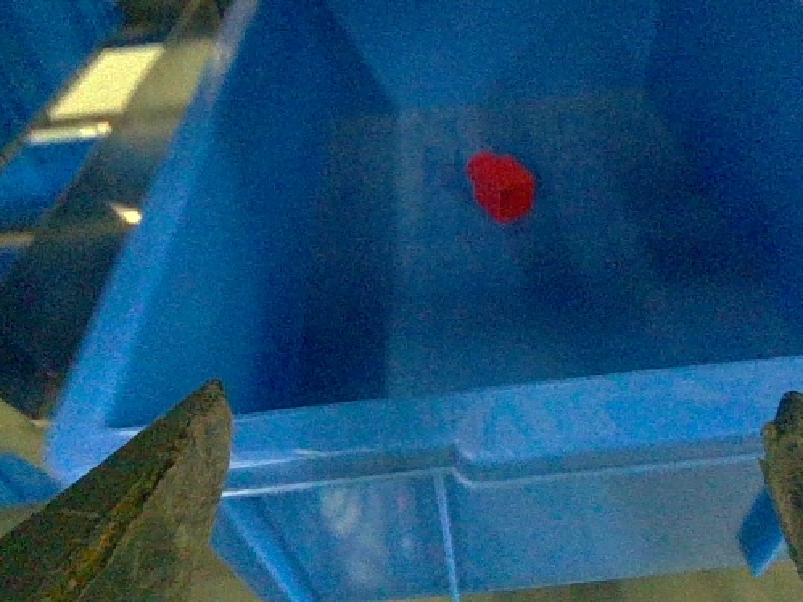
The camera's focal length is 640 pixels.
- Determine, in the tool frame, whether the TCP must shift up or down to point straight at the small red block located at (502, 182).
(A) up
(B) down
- B
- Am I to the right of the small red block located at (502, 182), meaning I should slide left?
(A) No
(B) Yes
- A
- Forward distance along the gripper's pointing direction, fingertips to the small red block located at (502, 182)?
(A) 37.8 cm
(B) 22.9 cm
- A
